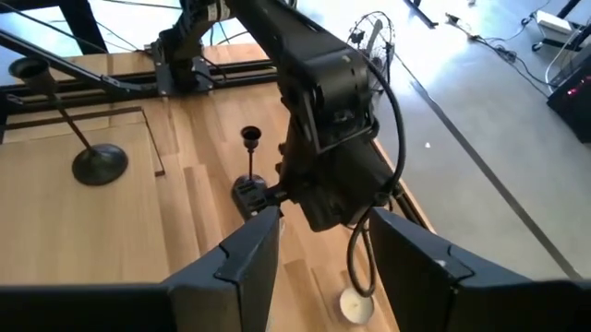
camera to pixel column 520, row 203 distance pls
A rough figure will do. From the lens, pixel column 520, row 203 is about 1.8 meters away.
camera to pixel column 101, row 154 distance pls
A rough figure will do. From the lens, pixel column 101, row 154 is about 0.4 meters away.
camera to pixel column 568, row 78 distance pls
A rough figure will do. From the lens, pixel column 568, row 78 is about 2.4 meters away.
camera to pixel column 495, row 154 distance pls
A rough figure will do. From the lens, pixel column 495, row 154 is about 2.1 meters away.
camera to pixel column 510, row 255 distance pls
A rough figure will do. From the lens, pixel column 510, row 255 is about 1.6 meters away.
